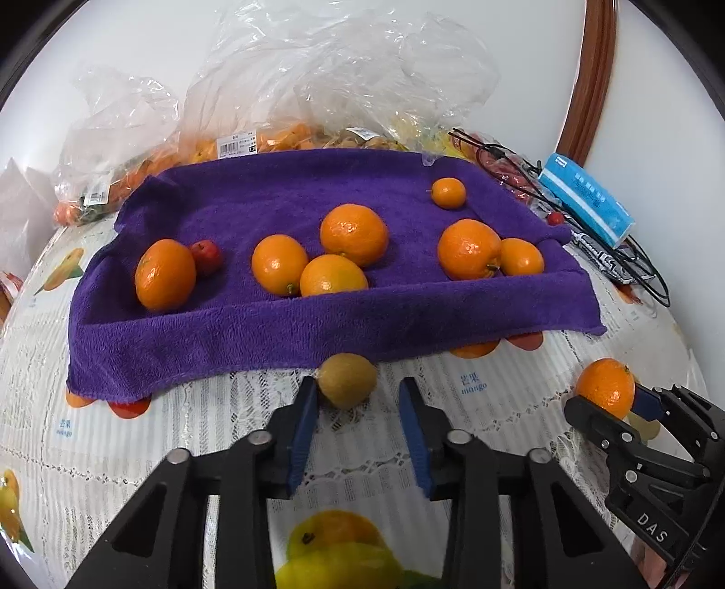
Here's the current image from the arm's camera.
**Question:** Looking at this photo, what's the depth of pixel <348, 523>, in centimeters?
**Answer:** Somewhere near 9.0 centimeters.

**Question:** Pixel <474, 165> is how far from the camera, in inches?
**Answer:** The camera is 10.5 inches from pixel <474, 165>.

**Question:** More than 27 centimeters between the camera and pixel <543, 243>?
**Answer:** No

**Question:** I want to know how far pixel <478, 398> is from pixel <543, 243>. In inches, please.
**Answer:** Looks like 5.8 inches.

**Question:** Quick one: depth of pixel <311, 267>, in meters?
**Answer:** It's roughly 0.134 meters from the lens.

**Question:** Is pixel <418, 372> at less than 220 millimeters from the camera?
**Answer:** Yes

